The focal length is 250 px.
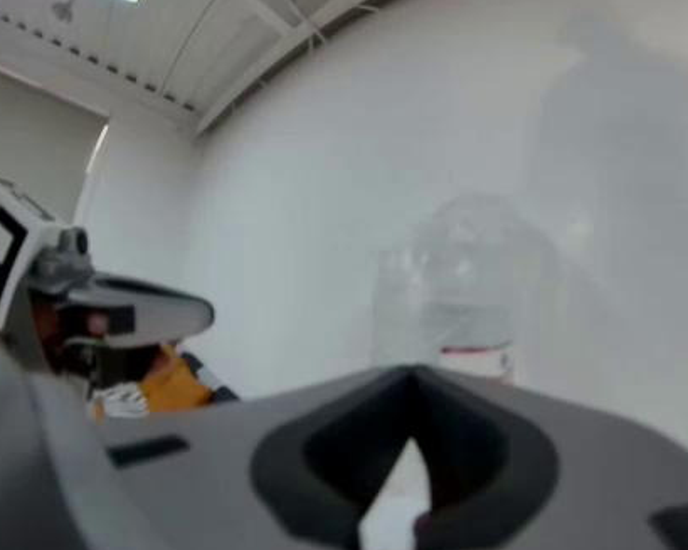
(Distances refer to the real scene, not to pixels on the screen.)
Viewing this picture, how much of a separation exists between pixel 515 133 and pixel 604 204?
10.82 inches

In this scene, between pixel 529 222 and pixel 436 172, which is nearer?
pixel 529 222

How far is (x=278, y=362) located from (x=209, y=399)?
631mm

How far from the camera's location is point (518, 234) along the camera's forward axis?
1.455 ft

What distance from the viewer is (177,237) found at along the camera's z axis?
2528 millimetres

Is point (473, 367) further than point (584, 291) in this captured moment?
No

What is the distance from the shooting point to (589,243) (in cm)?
33.7

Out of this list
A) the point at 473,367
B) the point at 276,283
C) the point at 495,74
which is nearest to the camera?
the point at 473,367

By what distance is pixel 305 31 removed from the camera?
1.132 m

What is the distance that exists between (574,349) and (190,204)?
3.003 m

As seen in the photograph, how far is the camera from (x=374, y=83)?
0.829 metres

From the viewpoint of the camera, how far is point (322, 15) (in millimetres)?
1008

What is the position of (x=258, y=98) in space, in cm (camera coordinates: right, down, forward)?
(-75.1, -135.0, 174.4)

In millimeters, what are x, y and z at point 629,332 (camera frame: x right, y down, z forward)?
(505, 130, 273)

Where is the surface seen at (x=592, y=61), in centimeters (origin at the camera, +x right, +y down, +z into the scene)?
(59.1, -53.7, 28.9)

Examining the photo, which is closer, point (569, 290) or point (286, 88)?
point (569, 290)

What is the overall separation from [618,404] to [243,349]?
1369 millimetres

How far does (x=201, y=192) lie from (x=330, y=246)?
6.570 feet

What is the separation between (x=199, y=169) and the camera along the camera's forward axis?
2.540m

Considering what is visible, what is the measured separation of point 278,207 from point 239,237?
390mm

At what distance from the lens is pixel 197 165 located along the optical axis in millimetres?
2620

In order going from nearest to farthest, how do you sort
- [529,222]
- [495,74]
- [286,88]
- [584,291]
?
[584,291], [529,222], [495,74], [286,88]

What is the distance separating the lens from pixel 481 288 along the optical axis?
1.071 ft
